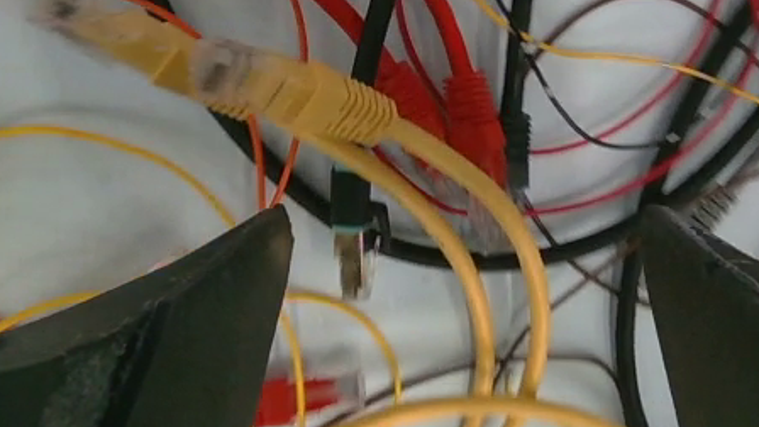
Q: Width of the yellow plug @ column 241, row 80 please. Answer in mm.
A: My estimate is 13 mm.
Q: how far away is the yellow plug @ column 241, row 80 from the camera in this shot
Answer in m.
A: Around 0.13 m.
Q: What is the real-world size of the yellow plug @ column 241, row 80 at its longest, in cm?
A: I'd guess 4 cm.
